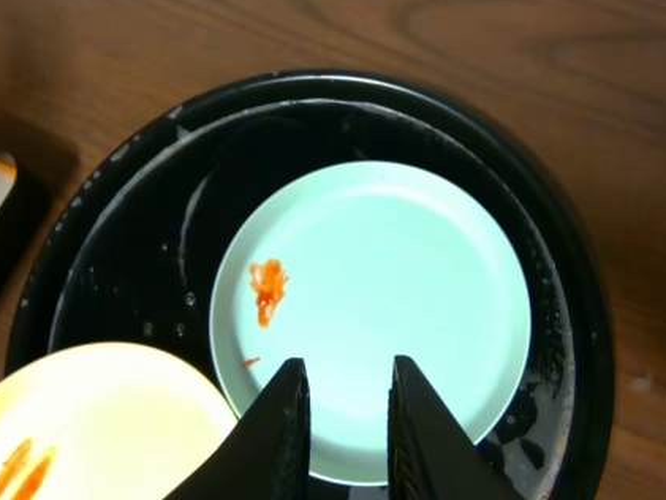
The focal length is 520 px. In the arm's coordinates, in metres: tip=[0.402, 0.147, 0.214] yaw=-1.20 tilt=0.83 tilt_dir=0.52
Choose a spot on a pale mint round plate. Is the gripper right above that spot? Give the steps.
Pale mint round plate: pixel (389, 247)
Where the gripper would land: (405, 417)
Error right in the picture ~ -0.005 m
Error up in the picture ~ 0.098 m
Picture right, in the arm's axes = (cos(yaw), sin(yaw)) = (cos(-1.20), sin(-1.20)) = (0.362, -0.932)
Picture up, in the arm's axes = (-sin(yaw), cos(yaw)) = (0.932, 0.362)
Move = error right * picture right + error up * picture up = -0.005 * (0.362, -0.932) + 0.098 * (0.932, 0.362) = (0.090, 0.040) m
New position = tip + move = (0.402, 0.147) + (0.090, 0.040) = (0.492, 0.187) m
Distance to move = sqrt(0.090**2 + 0.040**2) = 0.098 m
Lined up (within 0.02 m)? 0.098 >= 0.02, so no
